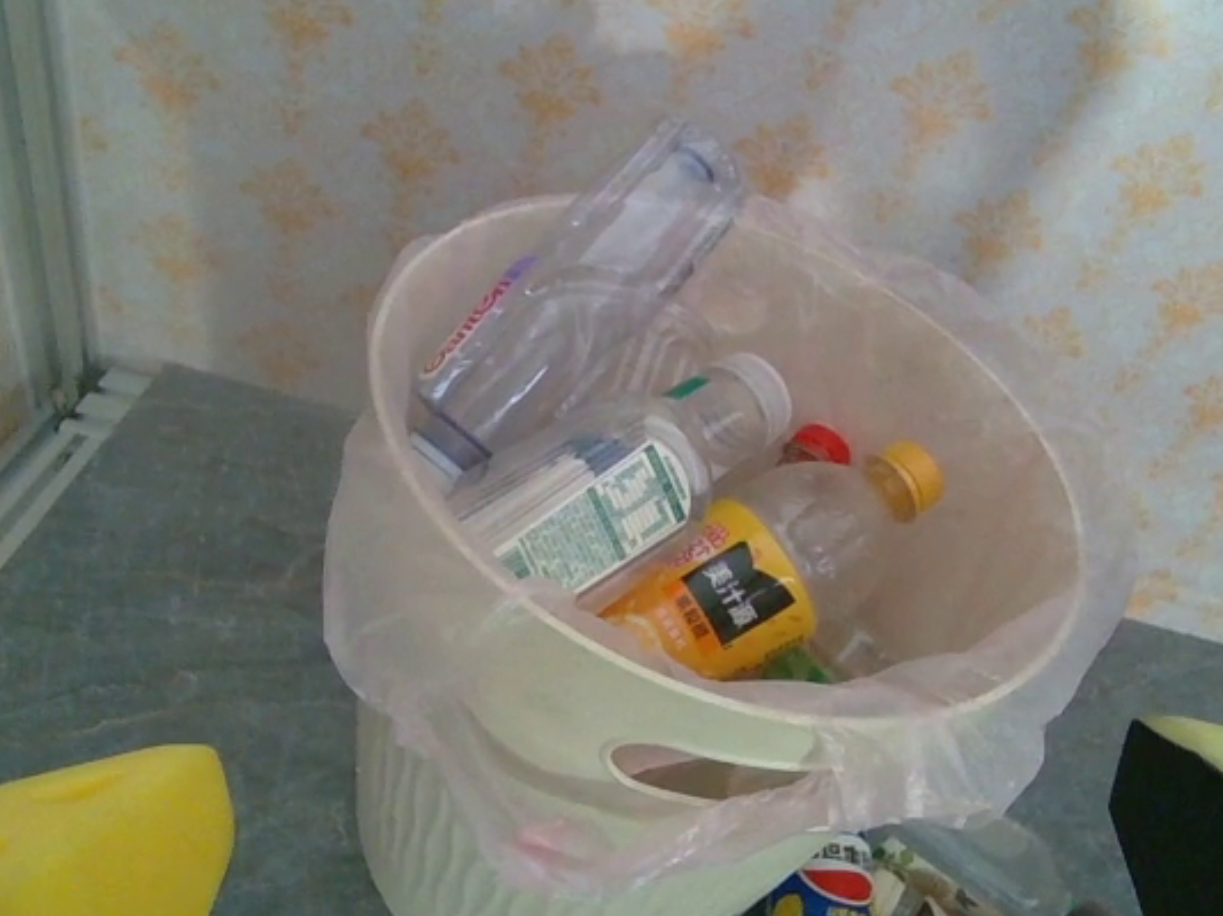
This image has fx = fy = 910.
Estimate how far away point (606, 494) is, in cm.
29.5
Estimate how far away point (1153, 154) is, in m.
0.520
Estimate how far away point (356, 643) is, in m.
0.251
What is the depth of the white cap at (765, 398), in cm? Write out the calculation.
Actual span: about 3.6 cm
Opposite edges: (738, 355), (786, 431)
Span in pixels = sqrt((786 - 738)^2 + (431 - 355)^2) = 90 px
Depth = focal length * actual span / span in pixels = 910 * 3.6 / 90 = 36.4 cm
